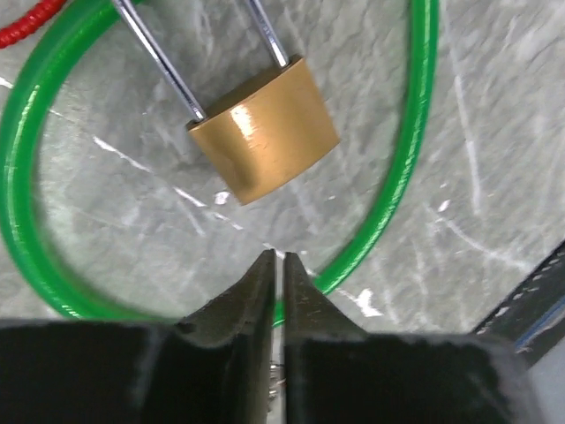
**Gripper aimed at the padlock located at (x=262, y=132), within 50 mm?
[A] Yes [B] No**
A

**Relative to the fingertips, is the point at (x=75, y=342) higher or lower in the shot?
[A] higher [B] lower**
B

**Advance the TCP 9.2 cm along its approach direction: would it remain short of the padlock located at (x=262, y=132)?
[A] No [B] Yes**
A

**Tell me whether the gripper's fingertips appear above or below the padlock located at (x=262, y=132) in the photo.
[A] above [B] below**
B

